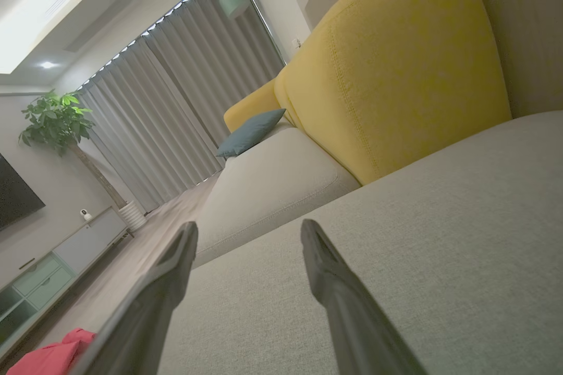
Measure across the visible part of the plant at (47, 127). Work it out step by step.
Physical size ≈ 77.9 cm
Opposite edges: (24, 143), (81, 106)
Size in the image = sqrt((81 - 24)^2 + (143 - 106)^2) = 68 px
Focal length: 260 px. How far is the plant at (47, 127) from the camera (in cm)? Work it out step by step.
Depth = focal length * physical size / size in the image = 260 * 77.9 / 68 = 297.9 cm
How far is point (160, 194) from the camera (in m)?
4.19
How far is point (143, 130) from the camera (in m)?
3.81
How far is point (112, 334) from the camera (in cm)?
6.2
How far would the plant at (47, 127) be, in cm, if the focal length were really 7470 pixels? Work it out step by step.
Depth = focal length * physical size / size in the image = 7470 * 77.9 / 68 = 8557.5 cm
